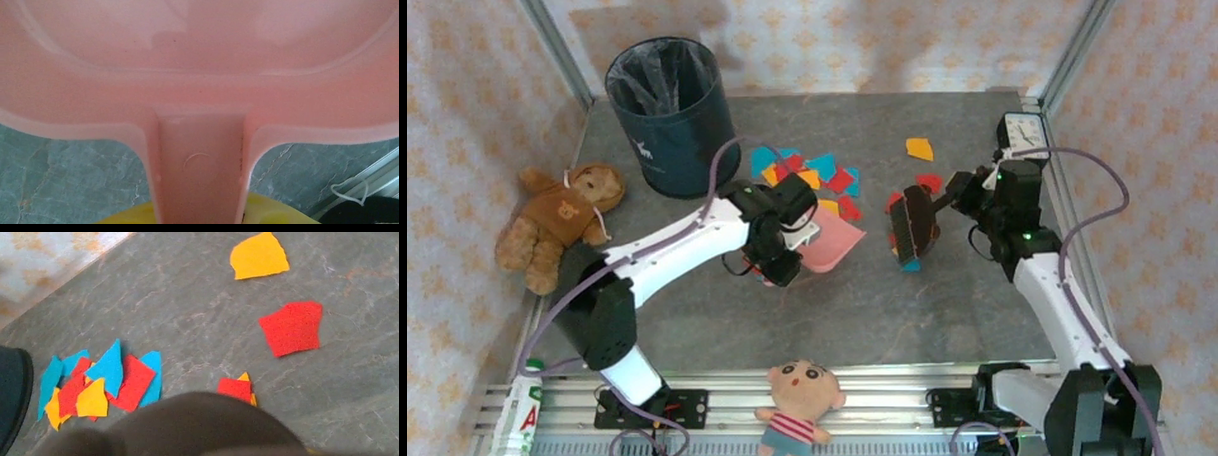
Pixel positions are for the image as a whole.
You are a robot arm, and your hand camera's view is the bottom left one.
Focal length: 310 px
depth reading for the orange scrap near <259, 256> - 14 in
